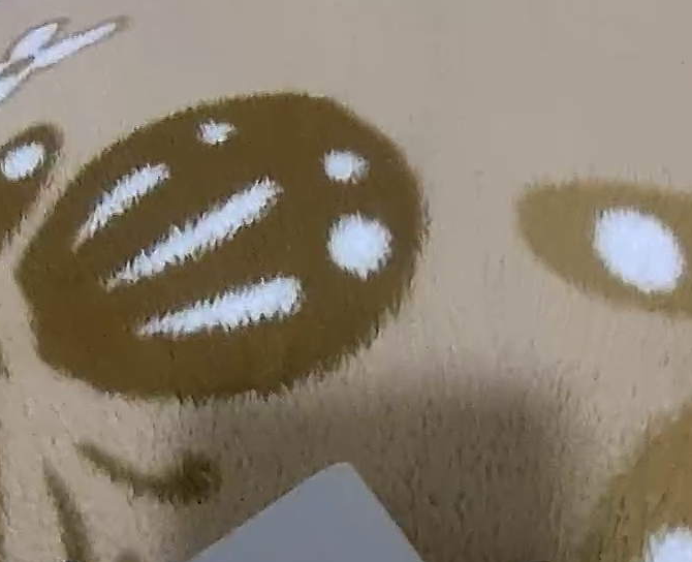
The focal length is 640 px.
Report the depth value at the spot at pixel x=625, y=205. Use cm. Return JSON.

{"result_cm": 16.7}

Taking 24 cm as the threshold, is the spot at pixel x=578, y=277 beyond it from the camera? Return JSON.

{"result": false}

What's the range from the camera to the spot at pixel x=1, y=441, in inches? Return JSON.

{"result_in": 5.7}

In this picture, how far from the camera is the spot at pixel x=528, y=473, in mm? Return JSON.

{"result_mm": 126}

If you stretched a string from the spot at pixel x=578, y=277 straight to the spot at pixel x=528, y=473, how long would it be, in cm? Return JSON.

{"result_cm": 5.4}

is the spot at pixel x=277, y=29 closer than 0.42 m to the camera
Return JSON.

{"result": true}

